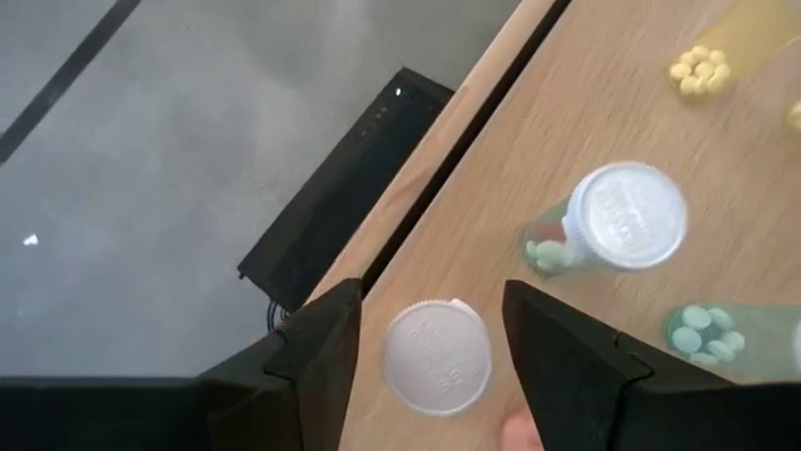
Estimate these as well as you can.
Prompt: Which direction should the white cap at <623, 223> be pushed, away from the camera or toward the camera, so it ends up the same distance from the lens as the bottle at <741, 338>?
Response: away from the camera

Prompt: A curtain is lowered over the photo from its top edge. Which of the white cap at <623, 223> or the bottle at <741, 338> gets covered first?
Response: the white cap

Prompt: If the bottle at <741, 338> were pushed sideways toward the image's middle, would it go left or right?
Response: left

